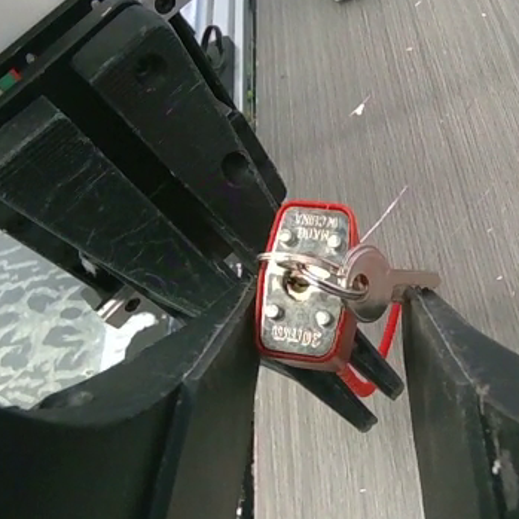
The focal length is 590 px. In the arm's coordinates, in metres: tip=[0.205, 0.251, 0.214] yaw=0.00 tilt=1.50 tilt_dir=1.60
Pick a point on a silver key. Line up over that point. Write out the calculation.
Silver key: pixel (385, 280)
Going straight down, the gripper lands at: (331, 292)
Offset right in the image ≈ 0.018 m
Offset up in the image ≈ -0.006 m (as if seen from straight overhead; perspective puts the point's pixel above the landing spot)
Image right, in the arm's axes = (cos(yaw), sin(yaw)) = (cos(0.00), sin(0.00)) = (1.000, 0.000)
Image up, in the arm's axes = (-sin(yaw), cos(yaw)) = (0.000, 1.000)
Move = offset right × image right + offset up × image up = 0.018 × (1.000, 0.000) + (-0.006) × (0.000, 1.000) = (0.018, -0.006) m
Goal = tip + move = (0.205, 0.251) + (0.018, -0.006) = (0.223, 0.245) m
Length of the move = √(0.018² + (-0.006)²) = 0.019 m
Lined up to begin with (within 0.02 m)? 0.019 < 0.02, so yes
